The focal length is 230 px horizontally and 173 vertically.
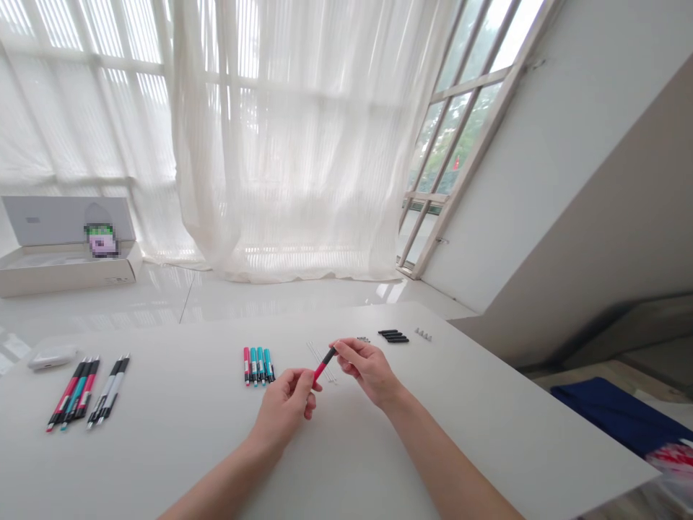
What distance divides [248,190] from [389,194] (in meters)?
0.597

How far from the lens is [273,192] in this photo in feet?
2.743

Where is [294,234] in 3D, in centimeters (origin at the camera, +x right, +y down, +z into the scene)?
(-23.3, -14.8, 97.8)

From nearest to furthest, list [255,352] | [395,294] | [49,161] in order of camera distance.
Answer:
[255,352] < [49,161] < [395,294]

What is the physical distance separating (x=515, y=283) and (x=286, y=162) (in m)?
0.899

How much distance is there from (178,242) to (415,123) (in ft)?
3.647

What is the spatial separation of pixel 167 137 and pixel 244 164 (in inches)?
10.54

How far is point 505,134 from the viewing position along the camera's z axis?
734 millimetres

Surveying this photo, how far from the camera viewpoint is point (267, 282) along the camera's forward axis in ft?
2.730

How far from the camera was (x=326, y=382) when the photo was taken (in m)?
0.405

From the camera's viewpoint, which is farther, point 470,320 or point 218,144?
point 470,320

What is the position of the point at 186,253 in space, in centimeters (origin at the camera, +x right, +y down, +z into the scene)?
(-70.6, -3.9, 86.8)

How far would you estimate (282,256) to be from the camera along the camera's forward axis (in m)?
0.943

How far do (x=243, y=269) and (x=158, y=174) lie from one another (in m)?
0.551

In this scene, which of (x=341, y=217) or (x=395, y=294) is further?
(x=395, y=294)

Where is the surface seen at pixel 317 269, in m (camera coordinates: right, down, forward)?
(-0.127, 0.056, 0.963)

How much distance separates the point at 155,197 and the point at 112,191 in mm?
153

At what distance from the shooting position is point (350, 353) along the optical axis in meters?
0.362

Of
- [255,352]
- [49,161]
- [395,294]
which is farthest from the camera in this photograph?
[395,294]

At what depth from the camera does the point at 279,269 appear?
2.938ft

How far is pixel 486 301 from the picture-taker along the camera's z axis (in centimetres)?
84.6

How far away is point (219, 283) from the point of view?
3.378ft
